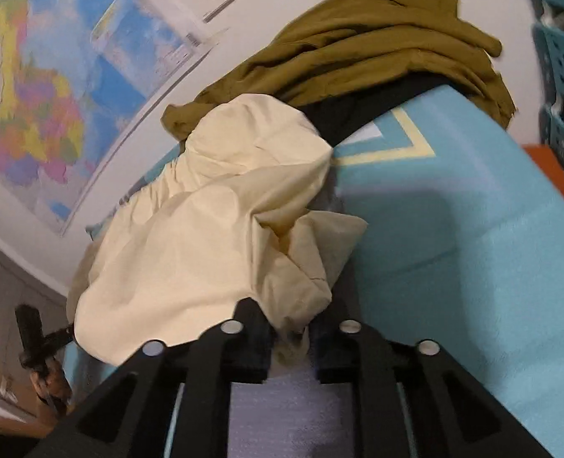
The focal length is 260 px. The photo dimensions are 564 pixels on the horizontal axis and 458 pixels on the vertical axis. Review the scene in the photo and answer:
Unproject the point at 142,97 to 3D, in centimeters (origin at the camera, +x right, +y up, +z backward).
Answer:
(-27.1, 24.7, -39.3)

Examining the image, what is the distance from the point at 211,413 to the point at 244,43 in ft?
1.450

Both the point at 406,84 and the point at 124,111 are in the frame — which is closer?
the point at 406,84

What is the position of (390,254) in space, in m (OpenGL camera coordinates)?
(0.061, -0.015, -0.137)

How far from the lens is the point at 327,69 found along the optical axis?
210 mm

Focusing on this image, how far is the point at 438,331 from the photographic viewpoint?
100mm

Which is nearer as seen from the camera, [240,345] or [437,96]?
[240,345]

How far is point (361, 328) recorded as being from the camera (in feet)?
0.253

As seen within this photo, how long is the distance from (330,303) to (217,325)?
4.1 centimetres

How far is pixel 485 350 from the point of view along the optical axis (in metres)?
0.080

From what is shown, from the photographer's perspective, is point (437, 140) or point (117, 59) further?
point (117, 59)

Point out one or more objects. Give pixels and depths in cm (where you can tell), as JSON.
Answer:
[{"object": "world map", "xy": [36, 90]}, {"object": "olive-green garment", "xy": [371, 48], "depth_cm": 18.7}]

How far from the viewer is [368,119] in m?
0.200

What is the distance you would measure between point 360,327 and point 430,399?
3.5 cm

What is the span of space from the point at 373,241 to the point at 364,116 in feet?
0.398

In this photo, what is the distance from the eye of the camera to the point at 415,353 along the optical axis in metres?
0.063

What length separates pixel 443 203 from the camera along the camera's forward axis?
0.427ft

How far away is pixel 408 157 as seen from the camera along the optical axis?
161mm
